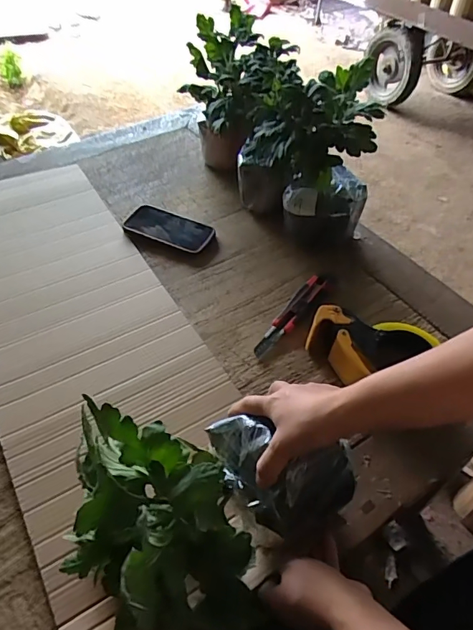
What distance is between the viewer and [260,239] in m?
0.795

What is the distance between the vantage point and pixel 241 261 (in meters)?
0.765

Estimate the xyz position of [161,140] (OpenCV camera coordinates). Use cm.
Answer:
(-16.6, -38.8, 101.2)

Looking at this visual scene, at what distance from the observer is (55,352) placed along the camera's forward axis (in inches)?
25.20

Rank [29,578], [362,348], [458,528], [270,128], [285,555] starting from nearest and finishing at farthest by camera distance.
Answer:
[285,555] < [29,578] < [362,348] < [270,128] < [458,528]

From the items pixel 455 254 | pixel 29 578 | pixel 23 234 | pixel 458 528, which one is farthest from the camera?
pixel 455 254

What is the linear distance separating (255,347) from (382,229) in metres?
1.426

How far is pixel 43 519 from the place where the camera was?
0.482m

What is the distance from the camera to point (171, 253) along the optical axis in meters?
0.768

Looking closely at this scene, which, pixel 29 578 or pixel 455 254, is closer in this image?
pixel 29 578

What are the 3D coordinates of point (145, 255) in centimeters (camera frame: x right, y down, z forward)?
(-15.4, -10.1, 76.6)

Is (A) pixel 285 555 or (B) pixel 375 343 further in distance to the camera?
(B) pixel 375 343

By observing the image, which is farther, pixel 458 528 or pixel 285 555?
pixel 458 528

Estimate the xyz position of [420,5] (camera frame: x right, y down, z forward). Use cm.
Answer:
(87.1, -146.4, 218.5)

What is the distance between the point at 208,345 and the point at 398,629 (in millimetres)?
407

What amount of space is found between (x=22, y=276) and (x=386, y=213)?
5.313ft

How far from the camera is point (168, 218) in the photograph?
818 millimetres

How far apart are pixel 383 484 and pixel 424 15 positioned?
2261 mm

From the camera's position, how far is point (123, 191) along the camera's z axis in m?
0.886

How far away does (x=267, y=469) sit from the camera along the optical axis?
0.399 m

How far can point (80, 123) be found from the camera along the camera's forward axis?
2.060 meters

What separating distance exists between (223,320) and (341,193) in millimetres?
276

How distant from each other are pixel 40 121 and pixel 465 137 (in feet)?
6.718
